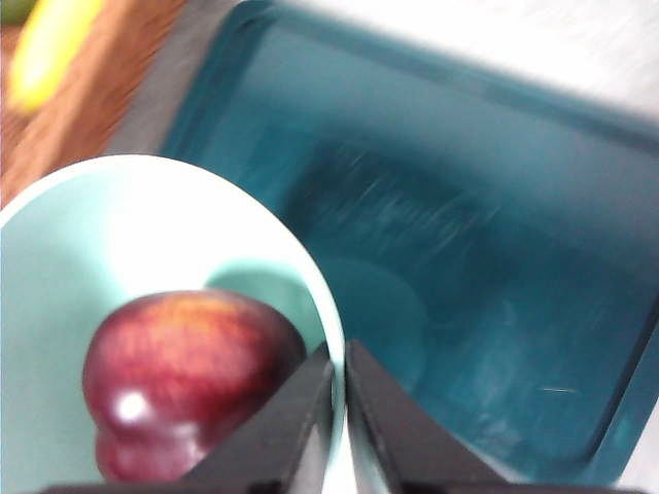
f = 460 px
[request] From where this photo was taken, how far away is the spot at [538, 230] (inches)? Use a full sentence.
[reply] The camera is separated from the spot at [538, 230] by 8.2 inches.
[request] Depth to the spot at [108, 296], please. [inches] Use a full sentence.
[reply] The photo places the spot at [108, 296] at a depth of 6.3 inches.
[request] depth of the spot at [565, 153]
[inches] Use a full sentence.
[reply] The distance from the camera to the spot at [565, 153] is 8.2 inches.
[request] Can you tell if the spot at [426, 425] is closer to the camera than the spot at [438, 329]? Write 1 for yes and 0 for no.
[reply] 1
